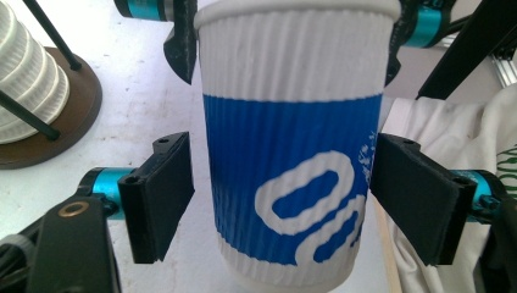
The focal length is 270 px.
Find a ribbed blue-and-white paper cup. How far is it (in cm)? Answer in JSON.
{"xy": [293, 147], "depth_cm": 6.1}
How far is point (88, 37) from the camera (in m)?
0.245
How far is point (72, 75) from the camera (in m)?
0.212
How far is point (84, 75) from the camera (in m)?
0.214
